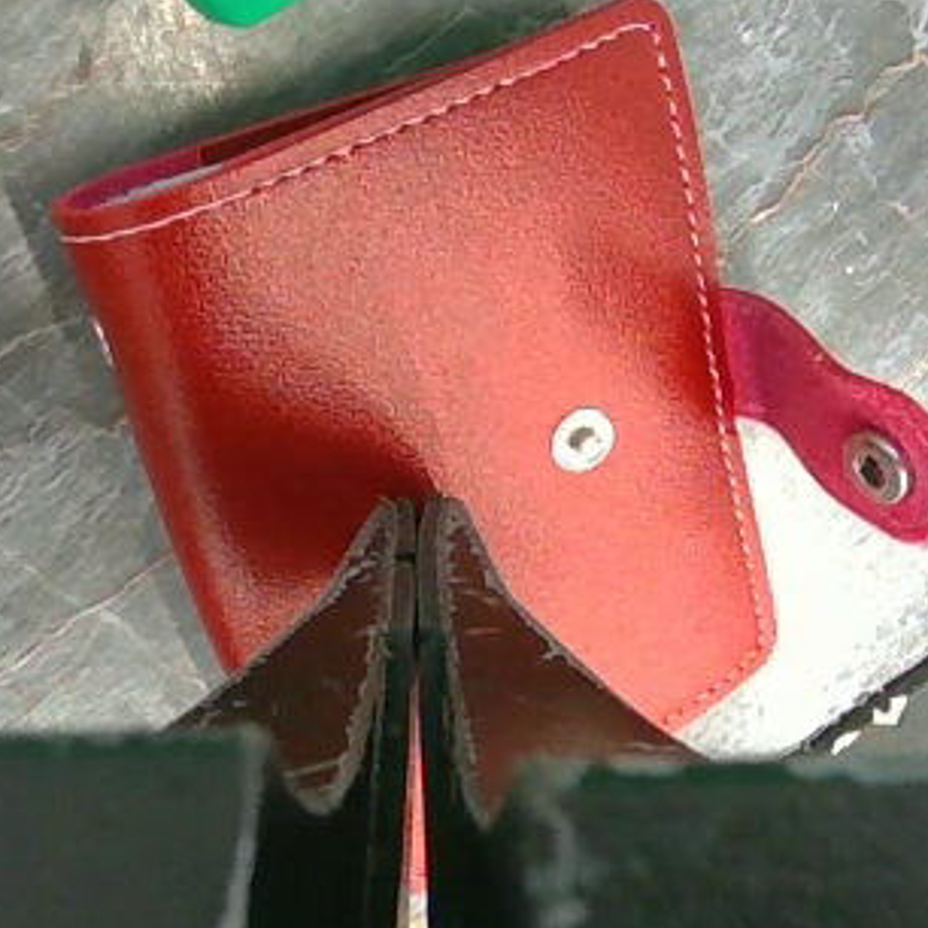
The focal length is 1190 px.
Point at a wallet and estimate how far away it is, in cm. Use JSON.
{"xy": [438, 283], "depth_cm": 14.0}
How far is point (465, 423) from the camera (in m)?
0.147
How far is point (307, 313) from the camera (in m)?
0.134
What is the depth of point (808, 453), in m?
0.155
